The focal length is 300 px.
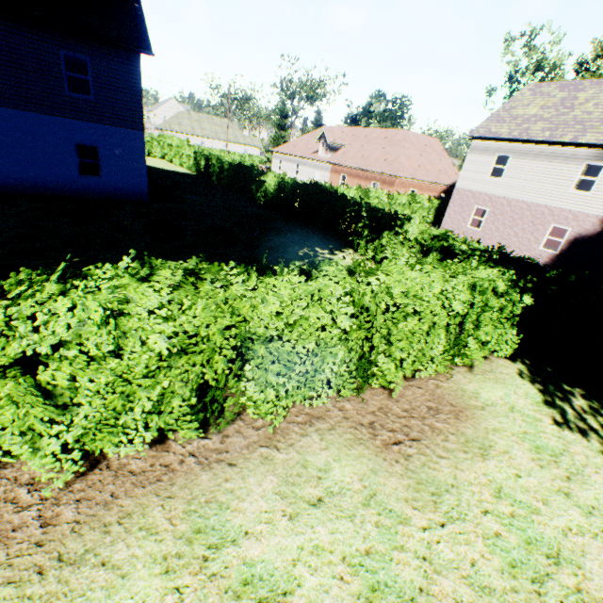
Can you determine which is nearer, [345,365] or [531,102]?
[345,365]

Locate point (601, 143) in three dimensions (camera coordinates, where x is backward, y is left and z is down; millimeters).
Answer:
(-16188, -16112, -8473)

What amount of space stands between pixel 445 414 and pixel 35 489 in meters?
6.12

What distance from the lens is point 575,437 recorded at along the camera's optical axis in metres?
5.65

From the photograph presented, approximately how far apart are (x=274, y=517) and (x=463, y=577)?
7.16 ft

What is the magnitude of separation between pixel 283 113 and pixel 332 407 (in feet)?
166

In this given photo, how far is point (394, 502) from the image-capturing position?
397 centimetres

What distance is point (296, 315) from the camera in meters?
3.99

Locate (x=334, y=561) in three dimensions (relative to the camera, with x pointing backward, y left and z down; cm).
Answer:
(-328, -35, 282)

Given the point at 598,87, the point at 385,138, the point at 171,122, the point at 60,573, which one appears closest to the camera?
the point at 60,573

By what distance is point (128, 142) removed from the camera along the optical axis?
1548 centimetres

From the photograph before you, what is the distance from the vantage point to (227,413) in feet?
13.1

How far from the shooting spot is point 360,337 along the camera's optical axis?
4902 mm

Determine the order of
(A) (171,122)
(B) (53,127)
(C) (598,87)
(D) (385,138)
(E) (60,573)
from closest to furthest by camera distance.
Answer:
(E) (60,573) → (B) (53,127) → (C) (598,87) → (D) (385,138) → (A) (171,122)

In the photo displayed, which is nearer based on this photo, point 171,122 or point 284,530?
point 284,530

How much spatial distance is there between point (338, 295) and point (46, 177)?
1730 centimetres

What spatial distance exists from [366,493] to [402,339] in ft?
8.56

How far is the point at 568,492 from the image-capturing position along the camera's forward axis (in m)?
4.56

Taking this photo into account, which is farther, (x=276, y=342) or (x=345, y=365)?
(x=345, y=365)

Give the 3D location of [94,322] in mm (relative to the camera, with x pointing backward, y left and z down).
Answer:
(-3125, 2144, 220)

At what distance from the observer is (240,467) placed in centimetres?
404

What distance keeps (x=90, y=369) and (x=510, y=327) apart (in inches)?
317

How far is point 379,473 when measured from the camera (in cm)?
431
